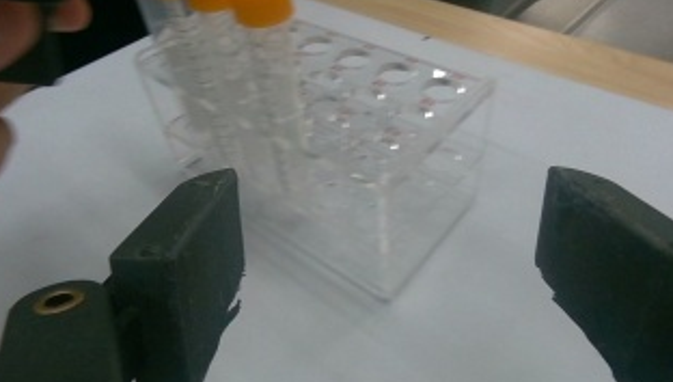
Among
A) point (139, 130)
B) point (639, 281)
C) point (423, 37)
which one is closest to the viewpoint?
point (639, 281)

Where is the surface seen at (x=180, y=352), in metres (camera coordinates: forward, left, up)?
(0.070, 0.023, -0.024)

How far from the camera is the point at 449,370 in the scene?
0.600 feet

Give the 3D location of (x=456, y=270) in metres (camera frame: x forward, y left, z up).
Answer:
(0.216, -0.056, -0.037)

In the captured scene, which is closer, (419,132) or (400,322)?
(419,132)

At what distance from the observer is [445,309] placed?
0.664 feet

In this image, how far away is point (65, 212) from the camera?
267 mm

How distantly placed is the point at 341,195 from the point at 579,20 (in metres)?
1.975

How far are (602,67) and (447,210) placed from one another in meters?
0.224

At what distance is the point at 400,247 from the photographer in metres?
0.219

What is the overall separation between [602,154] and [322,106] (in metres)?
0.172

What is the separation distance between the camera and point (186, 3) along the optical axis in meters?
0.193

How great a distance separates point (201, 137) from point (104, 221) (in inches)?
2.81

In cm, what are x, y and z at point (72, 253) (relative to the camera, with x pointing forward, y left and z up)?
(24.4, 13.5, -3.2)

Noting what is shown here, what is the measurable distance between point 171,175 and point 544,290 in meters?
0.212

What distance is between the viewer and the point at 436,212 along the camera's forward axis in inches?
9.28

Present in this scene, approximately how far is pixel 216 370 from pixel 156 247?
0.455ft

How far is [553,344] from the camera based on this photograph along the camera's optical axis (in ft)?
0.610

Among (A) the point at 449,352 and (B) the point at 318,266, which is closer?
(A) the point at 449,352

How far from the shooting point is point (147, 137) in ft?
1.022

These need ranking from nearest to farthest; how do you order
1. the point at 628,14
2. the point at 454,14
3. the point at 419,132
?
1. the point at 419,132
2. the point at 454,14
3. the point at 628,14

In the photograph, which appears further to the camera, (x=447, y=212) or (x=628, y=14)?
(x=628, y=14)

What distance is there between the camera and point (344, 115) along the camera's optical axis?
0.631ft
